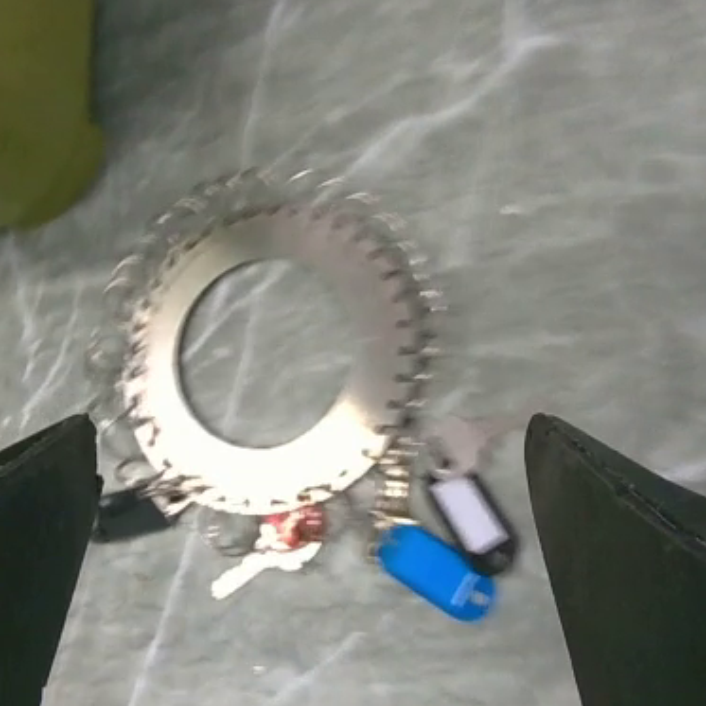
With fingers that open to 0.86 cm, is the small dark tag located at (472, 513) too wide for the gripper to close around it?
Yep
in this photo, which way does the blue-headed key located at (436, 574) have to slide to end up at the reddish key located at (292, 530): right or left?
Left
In the picture, would the reddish key located at (292, 530) be moved right or left to get to the small dark tag located at (472, 513)?
Right
